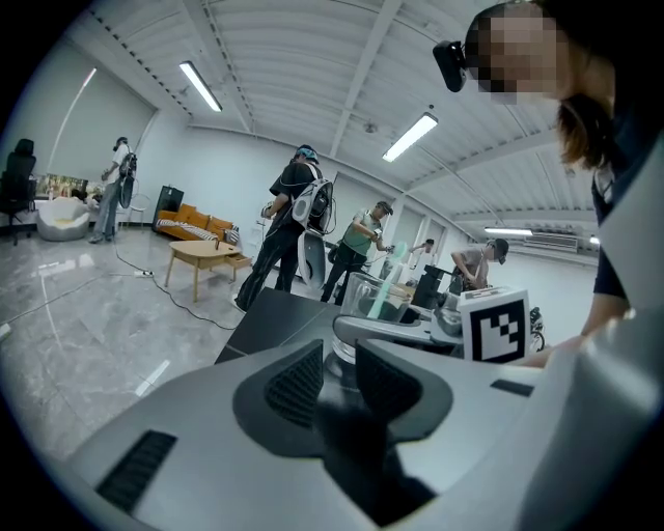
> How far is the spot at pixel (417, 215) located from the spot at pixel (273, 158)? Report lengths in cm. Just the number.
382
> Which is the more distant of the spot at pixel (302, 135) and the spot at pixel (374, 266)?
spot at pixel (374, 266)
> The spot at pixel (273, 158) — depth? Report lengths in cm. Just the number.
290
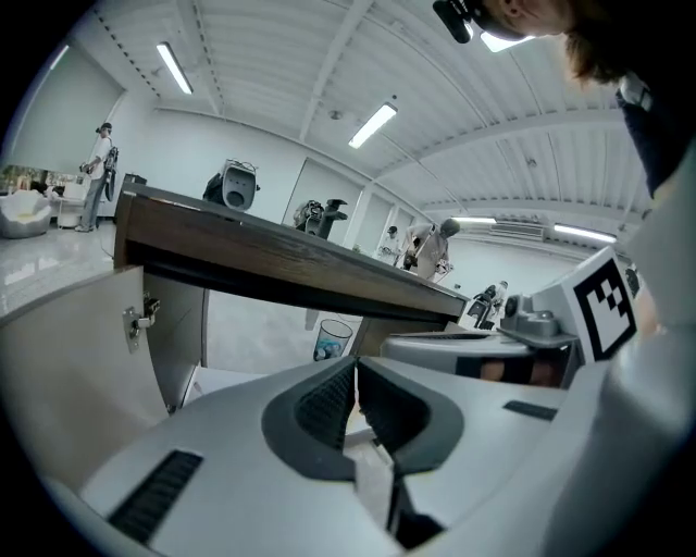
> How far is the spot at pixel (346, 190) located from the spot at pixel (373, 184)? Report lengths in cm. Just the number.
74
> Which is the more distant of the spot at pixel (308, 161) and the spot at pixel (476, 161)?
spot at pixel (308, 161)
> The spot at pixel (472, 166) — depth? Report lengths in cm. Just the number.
208
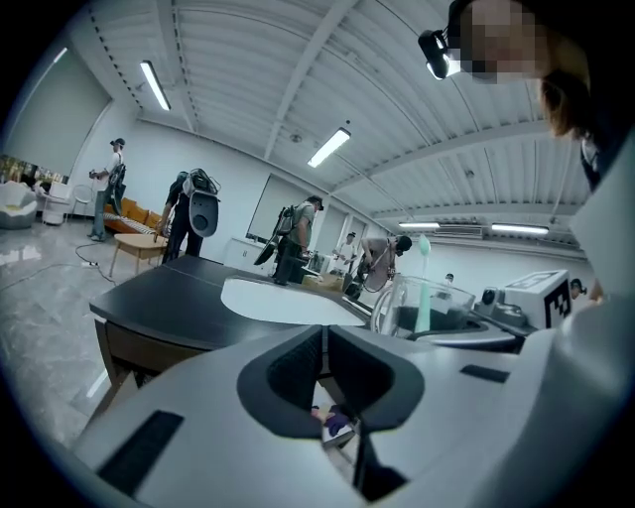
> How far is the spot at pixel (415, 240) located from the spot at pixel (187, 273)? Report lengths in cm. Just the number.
551
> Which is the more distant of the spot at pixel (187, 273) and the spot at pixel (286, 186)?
spot at pixel (286, 186)
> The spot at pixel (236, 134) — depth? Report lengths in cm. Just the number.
253
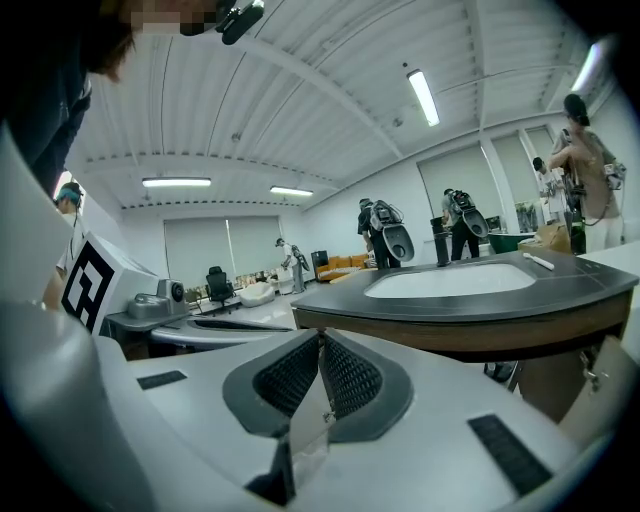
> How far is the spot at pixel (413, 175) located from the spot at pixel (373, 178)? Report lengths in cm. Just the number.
104
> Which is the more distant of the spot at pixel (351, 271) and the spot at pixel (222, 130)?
spot at pixel (351, 271)
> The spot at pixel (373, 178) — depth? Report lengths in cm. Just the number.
367
